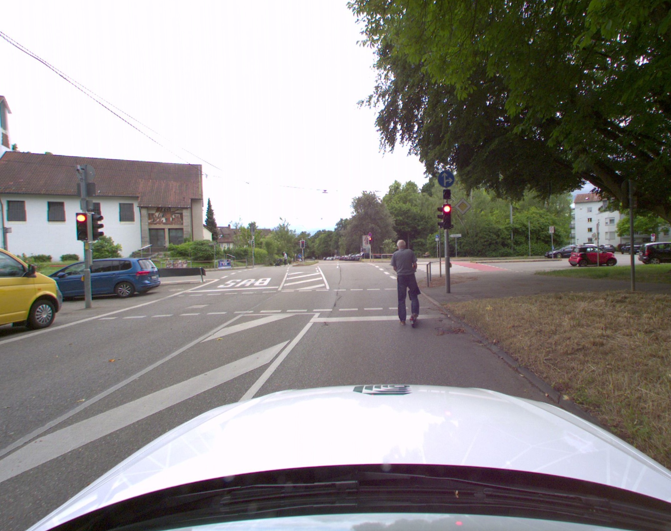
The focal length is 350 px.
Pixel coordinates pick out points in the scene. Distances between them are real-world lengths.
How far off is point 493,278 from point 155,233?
41.5 m

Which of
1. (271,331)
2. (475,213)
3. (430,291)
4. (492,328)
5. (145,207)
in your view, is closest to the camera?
(492,328)

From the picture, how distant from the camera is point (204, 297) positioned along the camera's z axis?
45.1ft

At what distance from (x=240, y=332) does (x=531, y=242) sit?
4202 cm

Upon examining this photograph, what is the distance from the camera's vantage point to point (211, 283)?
19908 millimetres

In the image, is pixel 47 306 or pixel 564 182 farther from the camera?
pixel 564 182

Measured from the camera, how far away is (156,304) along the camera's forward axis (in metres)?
12.4

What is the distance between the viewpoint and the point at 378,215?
50.8 metres

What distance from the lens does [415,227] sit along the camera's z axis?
60351 millimetres

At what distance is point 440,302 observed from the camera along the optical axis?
31.6 ft

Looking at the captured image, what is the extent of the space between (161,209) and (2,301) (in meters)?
40.3

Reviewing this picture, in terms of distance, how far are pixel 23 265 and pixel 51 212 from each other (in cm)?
4295

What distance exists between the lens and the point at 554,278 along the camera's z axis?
1383cm

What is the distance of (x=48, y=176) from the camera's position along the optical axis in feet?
146

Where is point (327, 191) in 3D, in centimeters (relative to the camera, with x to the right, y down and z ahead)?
(-54, -598, 2834)

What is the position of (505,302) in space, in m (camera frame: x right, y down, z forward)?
(3.85, 0.82, 7.44)

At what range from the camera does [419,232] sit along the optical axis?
61818mm

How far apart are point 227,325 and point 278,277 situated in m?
13.7

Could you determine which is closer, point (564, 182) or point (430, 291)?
point (430, 291)

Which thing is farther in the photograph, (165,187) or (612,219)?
(612,219)

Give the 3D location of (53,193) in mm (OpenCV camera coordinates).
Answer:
(-30951, -7987, 42369)

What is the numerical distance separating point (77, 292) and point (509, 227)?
40295 mm

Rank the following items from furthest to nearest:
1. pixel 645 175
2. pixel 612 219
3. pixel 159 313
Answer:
pixel 612 219 → pixel 645 175 → pixel 159 313
